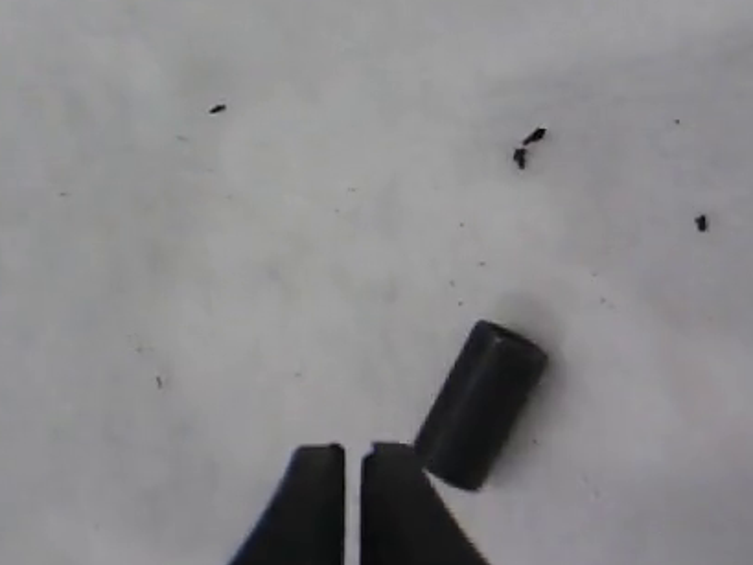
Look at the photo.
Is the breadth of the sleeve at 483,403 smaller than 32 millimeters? yep
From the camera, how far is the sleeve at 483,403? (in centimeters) about 20 centimeters
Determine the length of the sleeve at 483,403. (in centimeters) about 4 centimeters
